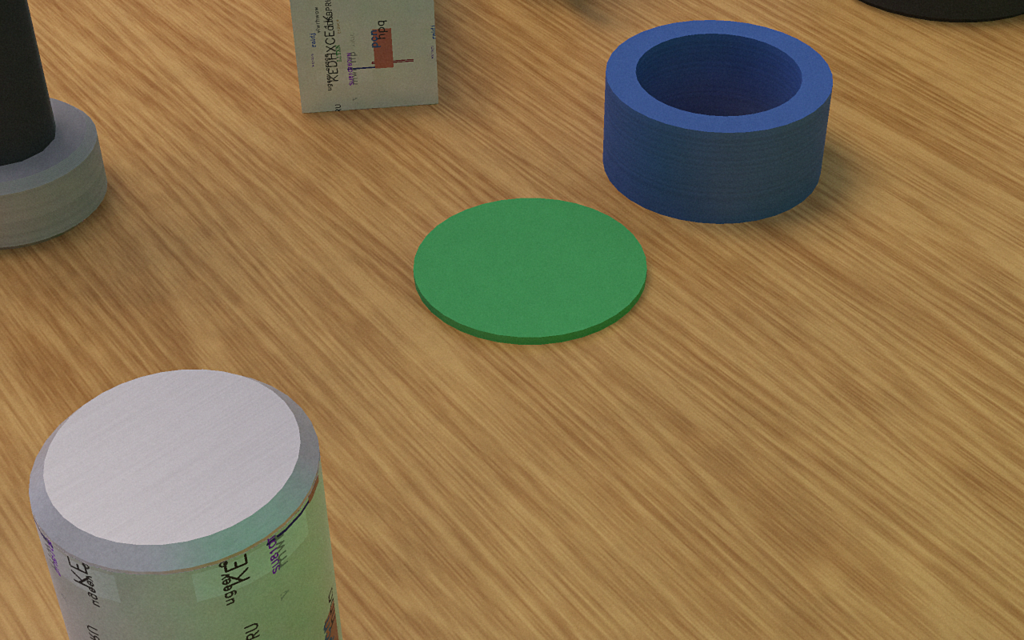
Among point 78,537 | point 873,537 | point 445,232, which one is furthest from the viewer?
point 445,232

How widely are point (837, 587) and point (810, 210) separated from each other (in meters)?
0.23

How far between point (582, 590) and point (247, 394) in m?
0.19

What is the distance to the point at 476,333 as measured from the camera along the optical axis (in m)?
0.63

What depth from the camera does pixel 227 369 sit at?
61.5 centimetres

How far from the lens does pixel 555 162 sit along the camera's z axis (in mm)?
731

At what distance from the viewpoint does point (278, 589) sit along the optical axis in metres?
0.35

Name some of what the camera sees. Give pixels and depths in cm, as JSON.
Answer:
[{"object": "coaster", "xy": [530, 271], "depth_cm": 65.7}]

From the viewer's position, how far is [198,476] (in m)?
0.34

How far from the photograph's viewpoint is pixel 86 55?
81.8 cm

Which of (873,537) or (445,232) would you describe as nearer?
(873,537)

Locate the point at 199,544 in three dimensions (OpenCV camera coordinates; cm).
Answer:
(-6.7, 4.8, 32.8)

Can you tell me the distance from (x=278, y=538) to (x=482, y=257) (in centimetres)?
33.8

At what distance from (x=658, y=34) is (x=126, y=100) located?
27.3 centimetres

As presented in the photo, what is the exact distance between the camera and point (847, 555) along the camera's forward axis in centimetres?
53.3

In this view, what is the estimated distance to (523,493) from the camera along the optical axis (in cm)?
55.8

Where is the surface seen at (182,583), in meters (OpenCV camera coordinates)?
(-0.071, 0.057, 0.330)

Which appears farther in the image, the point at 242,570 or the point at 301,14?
the point at 301,14
